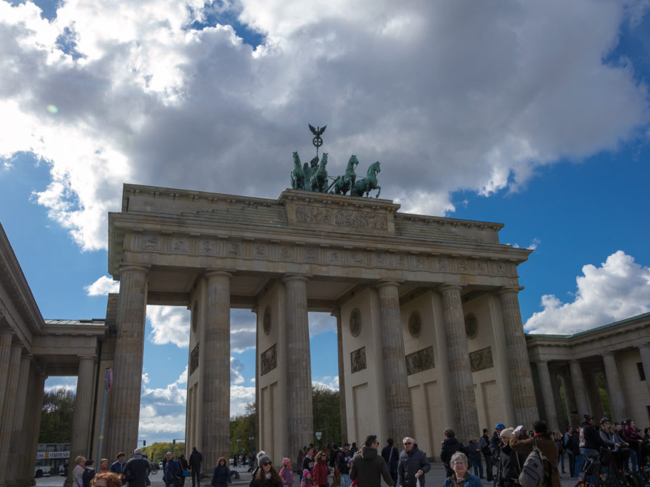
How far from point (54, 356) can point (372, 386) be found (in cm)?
1809

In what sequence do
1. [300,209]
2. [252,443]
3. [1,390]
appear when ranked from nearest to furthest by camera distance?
[1,390]
[300,209]
[252,443]

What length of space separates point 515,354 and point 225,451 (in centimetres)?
1889

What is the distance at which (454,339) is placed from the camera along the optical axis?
109 ft

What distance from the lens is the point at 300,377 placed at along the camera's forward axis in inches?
1120

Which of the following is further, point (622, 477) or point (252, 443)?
point (252, 443)

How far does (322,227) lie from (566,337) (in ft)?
70.6

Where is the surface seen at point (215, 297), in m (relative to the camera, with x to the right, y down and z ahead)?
(-5.67, 2.82, 28.27)

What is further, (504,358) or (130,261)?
(504,358)

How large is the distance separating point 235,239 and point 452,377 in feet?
50.3

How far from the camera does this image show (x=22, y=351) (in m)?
26.1

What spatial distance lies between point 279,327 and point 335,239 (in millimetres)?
5957

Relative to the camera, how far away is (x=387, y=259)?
3268cm

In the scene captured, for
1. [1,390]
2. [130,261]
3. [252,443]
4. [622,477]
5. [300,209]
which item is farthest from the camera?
[252,443]

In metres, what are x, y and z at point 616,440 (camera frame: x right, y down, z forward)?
(6.79, 4.59, 12.66)

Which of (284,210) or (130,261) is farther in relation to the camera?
(284,210)

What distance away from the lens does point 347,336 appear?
121 feet

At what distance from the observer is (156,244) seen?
28.2 m

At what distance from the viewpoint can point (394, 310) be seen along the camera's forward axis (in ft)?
105

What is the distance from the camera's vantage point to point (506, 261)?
35960 mm

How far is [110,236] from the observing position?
29.8 meters

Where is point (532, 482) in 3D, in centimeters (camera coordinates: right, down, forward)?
(252, 290, 658)

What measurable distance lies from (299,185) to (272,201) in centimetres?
277
